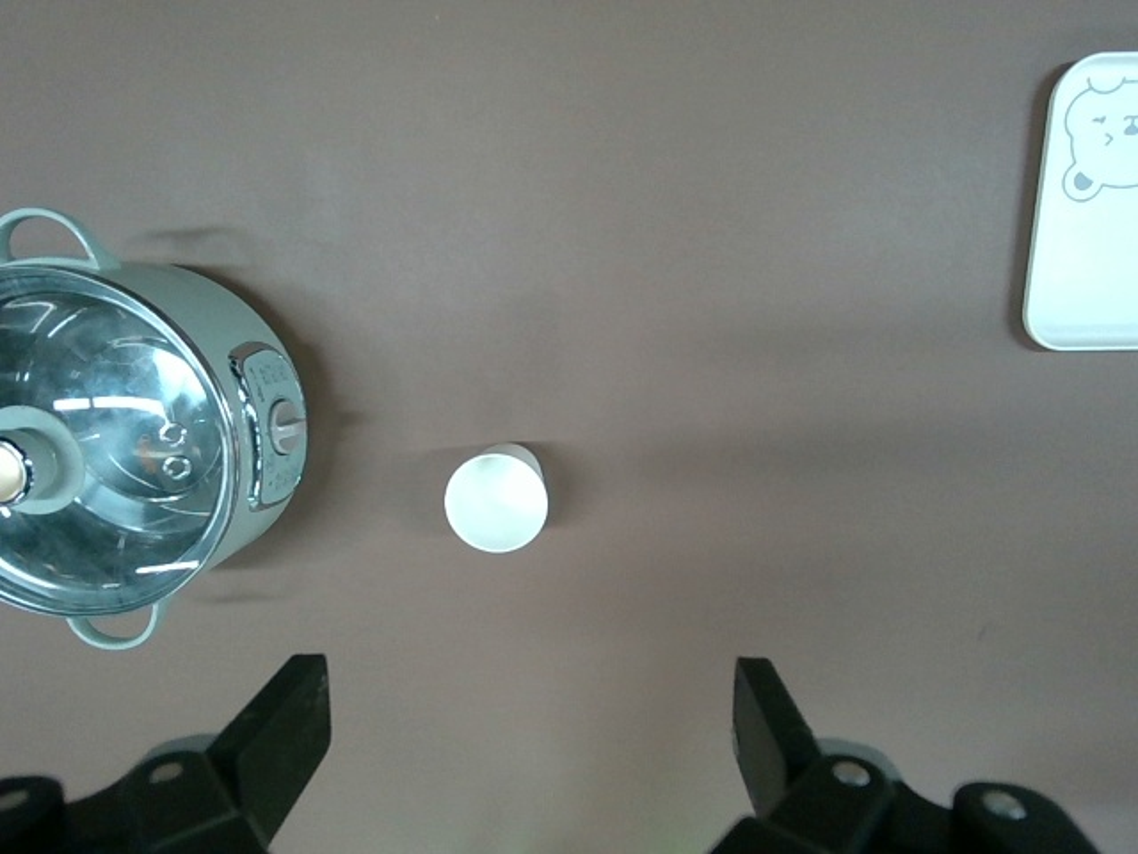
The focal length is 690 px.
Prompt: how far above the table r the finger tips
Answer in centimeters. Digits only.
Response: 42.9

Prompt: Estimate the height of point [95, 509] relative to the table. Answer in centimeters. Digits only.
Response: 9.1

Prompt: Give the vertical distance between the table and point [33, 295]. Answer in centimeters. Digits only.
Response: 12.4

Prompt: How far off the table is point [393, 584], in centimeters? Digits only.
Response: 0.0

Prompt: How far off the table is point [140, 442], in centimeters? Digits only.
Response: 8.1

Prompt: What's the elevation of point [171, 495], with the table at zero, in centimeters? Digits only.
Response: 8.3

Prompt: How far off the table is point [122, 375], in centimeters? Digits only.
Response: 7.8

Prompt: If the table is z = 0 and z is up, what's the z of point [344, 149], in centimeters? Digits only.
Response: 0.0

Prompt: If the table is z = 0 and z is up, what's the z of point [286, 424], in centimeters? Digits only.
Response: 8.7

